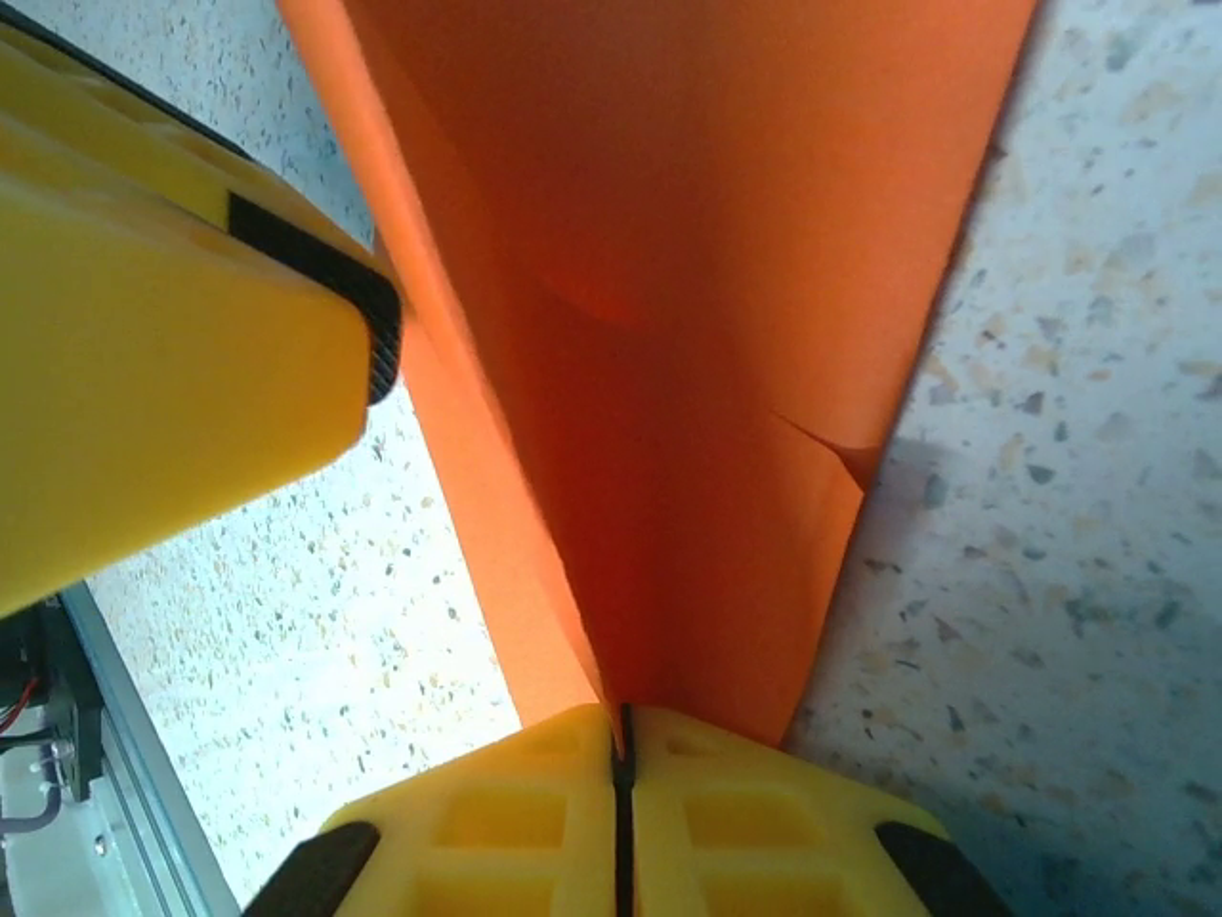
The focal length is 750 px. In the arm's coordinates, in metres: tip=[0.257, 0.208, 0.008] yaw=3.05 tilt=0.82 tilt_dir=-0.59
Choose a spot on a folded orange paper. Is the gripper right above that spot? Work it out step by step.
Folded orange paper: pixel (728, 285)
Spot straight below the gripper: (648, 732)
Offset right in the picture ≈ 0.015 m
Offset up in the picture ≈ 0.055 m
Picture right, in the arm's axes = (cos(yaw), sin(yaw)) = (cos(3.05), sin(3.05)) = (-0.996, 0.091)
Picture up, in the arm's axes = (-sin(yaw), cos(yaw)) = (-0.091, -0.996)
Move = offset right · picture right + offset up · picture up = 0.015 · (-0.996, 0.091) + 0.055 · (-0.091, -0.996) = (-0.020, -0.053) m
Goal = tip + move = (0.257, 0.208) + (-0.020, -0.053) = (0.237, 0.155) m
Length of the move = √((-0.020)² + (-0.053)²) = 0.057 m
Lined up (within 0.02 m)? 0.057 ≥ 0.02, so no
